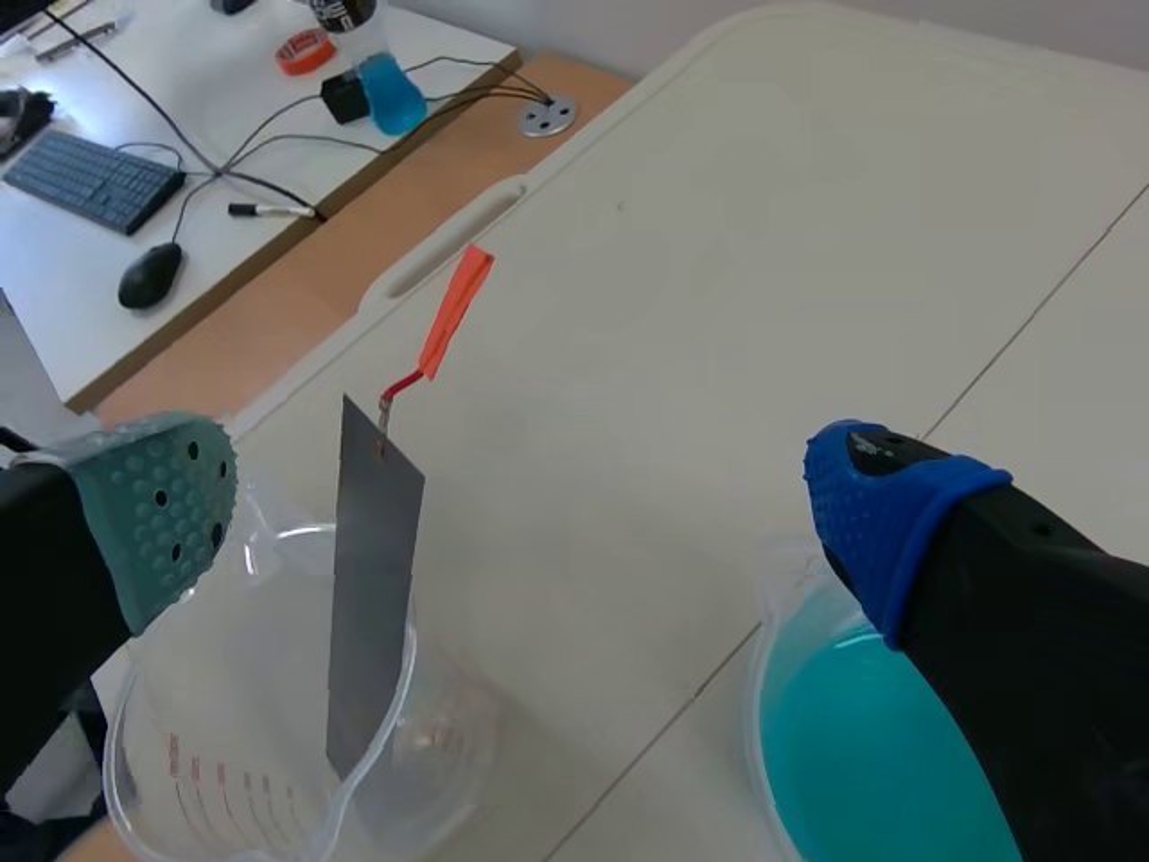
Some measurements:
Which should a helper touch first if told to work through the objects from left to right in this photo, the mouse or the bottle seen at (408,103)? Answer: The mouse.
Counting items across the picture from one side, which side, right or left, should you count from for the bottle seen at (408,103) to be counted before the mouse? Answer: Right.
